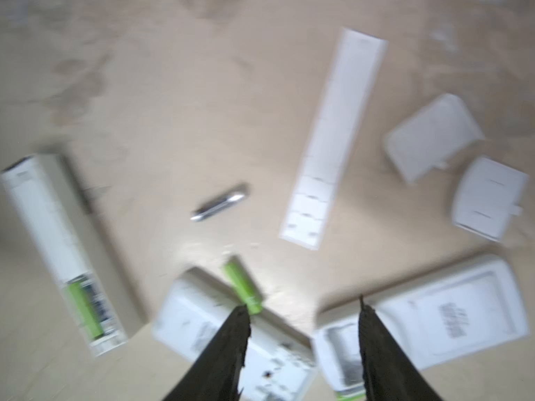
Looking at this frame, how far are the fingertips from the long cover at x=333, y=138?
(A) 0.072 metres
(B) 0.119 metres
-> B
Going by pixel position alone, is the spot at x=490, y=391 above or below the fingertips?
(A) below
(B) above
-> A
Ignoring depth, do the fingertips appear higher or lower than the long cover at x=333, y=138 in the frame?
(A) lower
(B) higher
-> A
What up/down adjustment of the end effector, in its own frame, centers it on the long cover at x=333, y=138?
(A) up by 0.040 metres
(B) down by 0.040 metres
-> A
